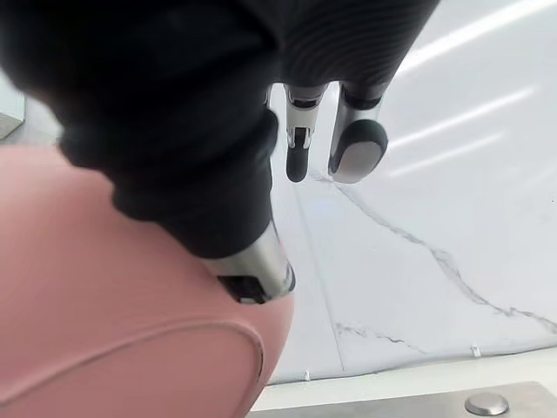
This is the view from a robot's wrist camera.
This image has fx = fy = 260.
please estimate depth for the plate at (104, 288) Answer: 2.5in
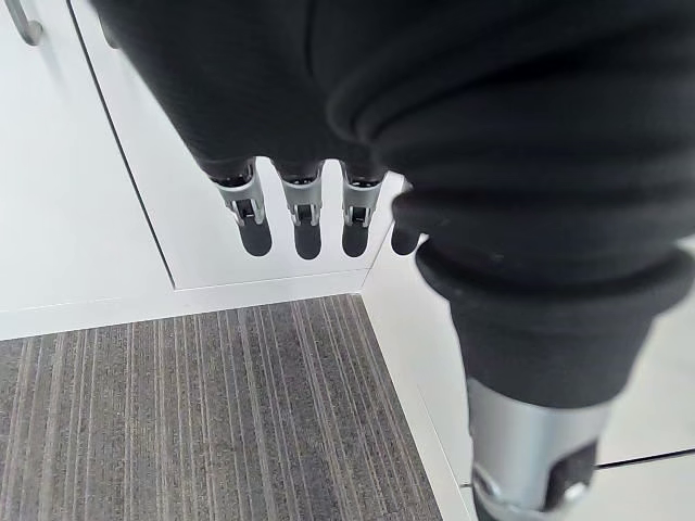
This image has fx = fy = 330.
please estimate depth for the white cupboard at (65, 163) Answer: 17.3in
